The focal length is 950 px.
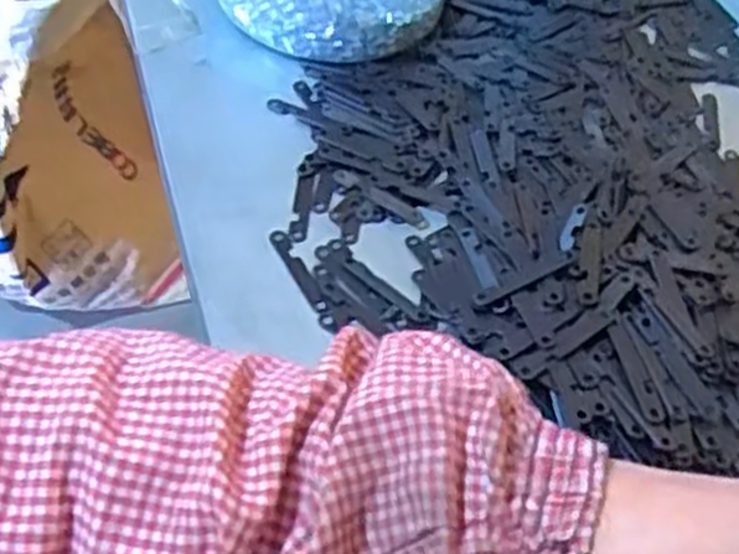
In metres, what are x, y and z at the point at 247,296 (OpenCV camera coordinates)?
(-0.056, 0.008, 0.438)

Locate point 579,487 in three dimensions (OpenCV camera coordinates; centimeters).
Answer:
(6.6, 6.5, 29.9)

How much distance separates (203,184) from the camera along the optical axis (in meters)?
0.475

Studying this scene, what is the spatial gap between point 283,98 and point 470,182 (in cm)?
11.6

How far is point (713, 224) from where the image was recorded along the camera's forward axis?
0.463m

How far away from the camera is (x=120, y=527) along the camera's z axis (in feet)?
0.994

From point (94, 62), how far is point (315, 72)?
99.1cm

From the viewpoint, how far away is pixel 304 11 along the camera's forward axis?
0.519m

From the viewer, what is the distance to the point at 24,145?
1.250 metres

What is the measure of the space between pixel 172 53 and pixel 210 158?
0.089m

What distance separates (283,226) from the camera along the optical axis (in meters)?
0.461

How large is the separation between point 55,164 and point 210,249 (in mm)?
922

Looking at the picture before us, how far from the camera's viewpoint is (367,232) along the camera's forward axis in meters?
0.462

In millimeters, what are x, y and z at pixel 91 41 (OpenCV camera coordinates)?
(-413, -353, 1400)

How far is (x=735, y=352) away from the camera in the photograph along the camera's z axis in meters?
0.417

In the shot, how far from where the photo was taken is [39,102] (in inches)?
49.55
